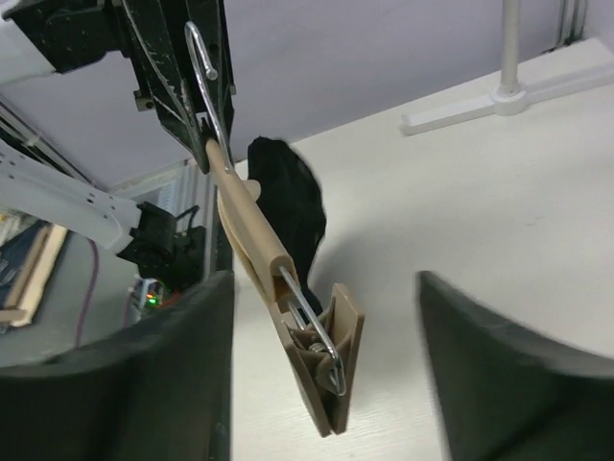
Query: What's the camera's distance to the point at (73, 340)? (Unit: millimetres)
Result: 718 mm from the camera.
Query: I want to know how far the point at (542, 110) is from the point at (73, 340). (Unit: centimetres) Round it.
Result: About 86 cm, straight-line.
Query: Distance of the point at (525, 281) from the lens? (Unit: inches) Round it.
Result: Estimated at 20 in.
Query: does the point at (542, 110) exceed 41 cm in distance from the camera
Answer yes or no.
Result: Yes.
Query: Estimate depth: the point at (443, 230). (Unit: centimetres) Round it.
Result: 58 cm from the camera.
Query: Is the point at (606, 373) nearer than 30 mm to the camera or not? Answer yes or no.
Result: No.
